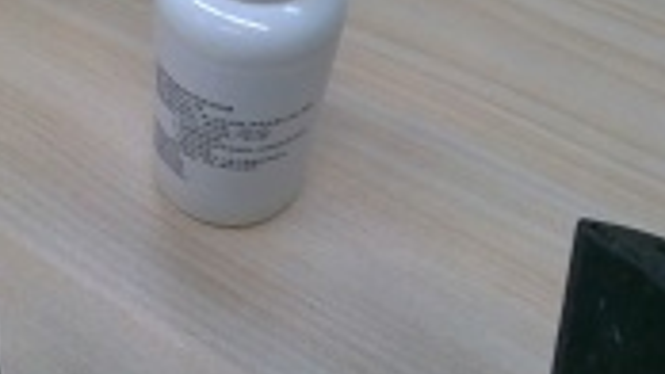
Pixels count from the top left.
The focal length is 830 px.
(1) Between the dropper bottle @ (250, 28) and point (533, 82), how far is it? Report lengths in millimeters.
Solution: 100 mm
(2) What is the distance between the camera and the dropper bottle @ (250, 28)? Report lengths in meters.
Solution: 0.126 m
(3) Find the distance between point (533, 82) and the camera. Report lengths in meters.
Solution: 0.207 m
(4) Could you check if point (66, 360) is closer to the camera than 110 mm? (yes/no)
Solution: No
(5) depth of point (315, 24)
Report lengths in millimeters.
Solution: 130 mm
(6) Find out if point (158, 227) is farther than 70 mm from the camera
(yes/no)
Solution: Yes
